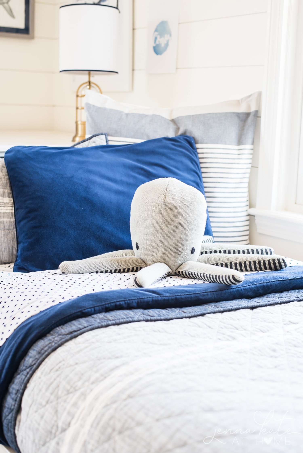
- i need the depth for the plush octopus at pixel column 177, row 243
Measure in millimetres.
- 1831 millimetres
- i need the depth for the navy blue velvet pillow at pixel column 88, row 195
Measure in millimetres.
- 2086 millimetres
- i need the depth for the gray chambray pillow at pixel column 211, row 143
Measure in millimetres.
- 2477 millimetres
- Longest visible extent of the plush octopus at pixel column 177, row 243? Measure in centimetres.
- 61.1 centimetres
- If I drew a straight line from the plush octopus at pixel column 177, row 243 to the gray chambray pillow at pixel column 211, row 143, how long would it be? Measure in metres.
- 0.751 metres
